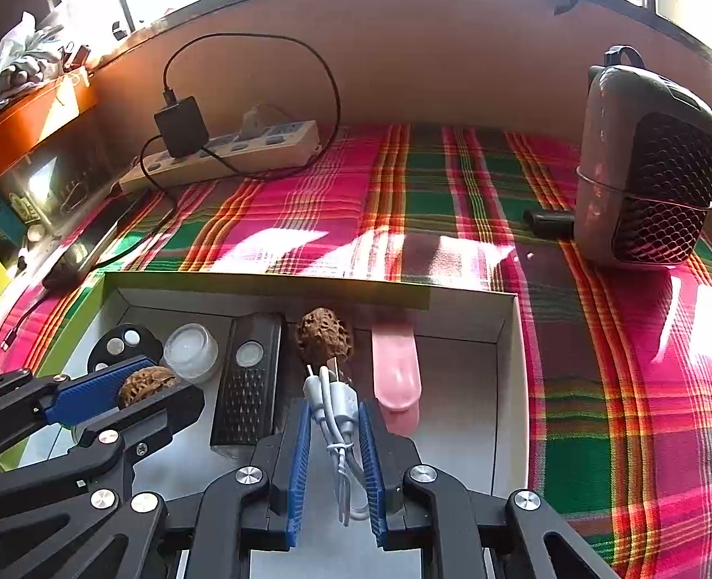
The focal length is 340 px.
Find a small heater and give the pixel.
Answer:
(650, 167)

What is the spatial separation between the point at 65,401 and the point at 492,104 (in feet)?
1.50

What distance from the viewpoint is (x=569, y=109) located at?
0.31 metres

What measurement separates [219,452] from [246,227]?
175mm

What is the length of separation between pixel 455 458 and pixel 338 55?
41.0cm

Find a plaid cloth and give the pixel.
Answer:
(639, 395)

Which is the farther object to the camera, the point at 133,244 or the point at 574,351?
the point at 133,244

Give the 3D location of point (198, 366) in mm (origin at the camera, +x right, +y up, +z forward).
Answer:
(-76, -36, 149)

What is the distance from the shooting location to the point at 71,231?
1.149 ft

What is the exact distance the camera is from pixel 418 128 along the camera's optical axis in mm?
369

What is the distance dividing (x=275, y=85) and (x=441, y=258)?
1.091 feet

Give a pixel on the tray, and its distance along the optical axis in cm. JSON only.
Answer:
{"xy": [511, 351], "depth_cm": 12.6}

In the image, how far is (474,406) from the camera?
0.14 metres

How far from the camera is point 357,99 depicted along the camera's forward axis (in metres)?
0.37

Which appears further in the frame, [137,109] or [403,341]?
[137,109]

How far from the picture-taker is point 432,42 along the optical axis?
0.30m

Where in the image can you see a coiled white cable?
(333,401)

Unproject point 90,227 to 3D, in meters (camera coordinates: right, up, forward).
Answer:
(-0.300, 0.080, 0.301)

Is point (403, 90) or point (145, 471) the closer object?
point (145, 471)

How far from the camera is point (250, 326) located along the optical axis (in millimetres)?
150

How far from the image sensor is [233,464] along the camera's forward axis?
12.7 cm
